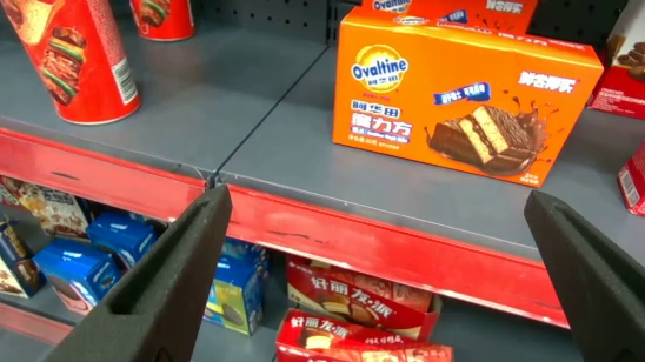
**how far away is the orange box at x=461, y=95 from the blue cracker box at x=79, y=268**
About 0.571 metres.

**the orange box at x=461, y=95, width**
About 0.108 metres.

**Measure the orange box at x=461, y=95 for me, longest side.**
About 0.177 metres.

